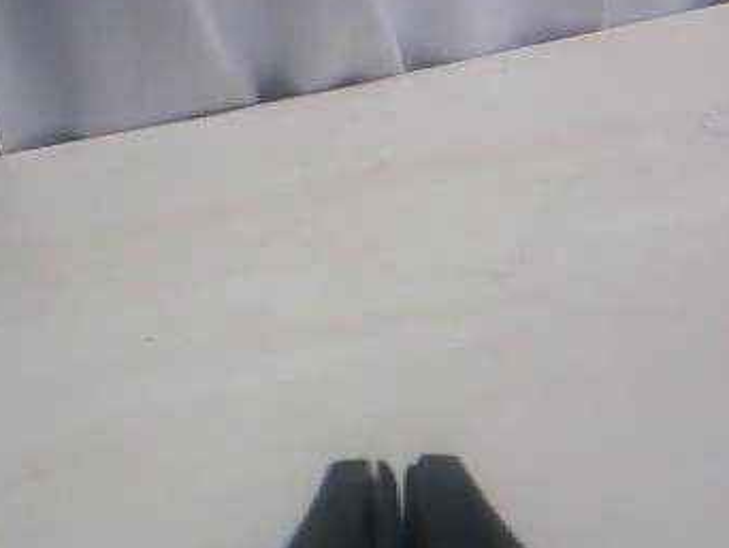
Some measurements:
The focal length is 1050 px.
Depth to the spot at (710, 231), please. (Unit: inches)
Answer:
about 18.3 inches
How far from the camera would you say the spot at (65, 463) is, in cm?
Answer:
about 41.8 centimeters
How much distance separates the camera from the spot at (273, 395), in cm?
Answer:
about 42.8 centimeters
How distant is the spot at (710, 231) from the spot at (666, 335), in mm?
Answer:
about 78 millimeters
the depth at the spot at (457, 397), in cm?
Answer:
about 40.4 centimeters
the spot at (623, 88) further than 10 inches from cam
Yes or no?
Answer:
yes
